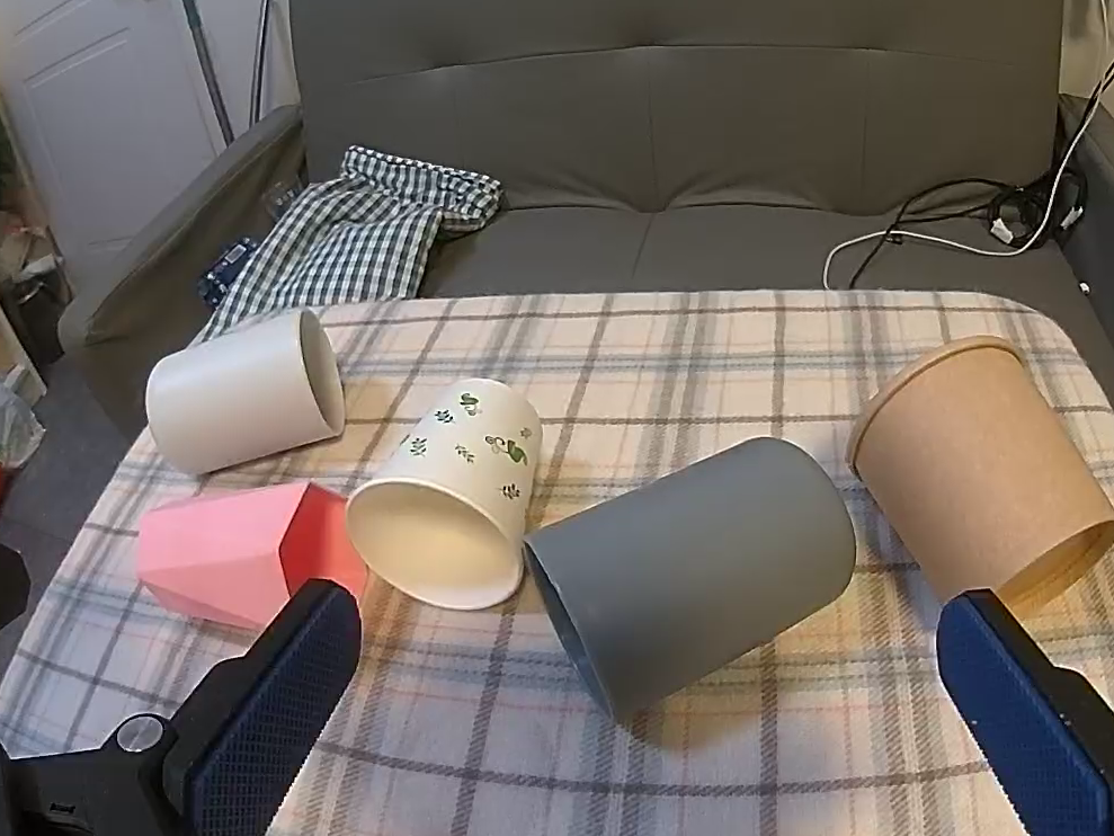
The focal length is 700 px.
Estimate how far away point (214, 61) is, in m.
1.03
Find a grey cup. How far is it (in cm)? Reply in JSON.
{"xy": [693, 567], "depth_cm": 20.8}
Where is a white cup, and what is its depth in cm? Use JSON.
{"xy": [242, 392], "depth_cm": 30.7}
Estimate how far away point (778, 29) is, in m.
0.81
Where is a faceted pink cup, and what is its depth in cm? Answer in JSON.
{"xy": [225, 550], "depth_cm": 22.7}
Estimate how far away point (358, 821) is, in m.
0.20
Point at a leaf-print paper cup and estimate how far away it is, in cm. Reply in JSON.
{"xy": [456, 494], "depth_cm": 23.5}
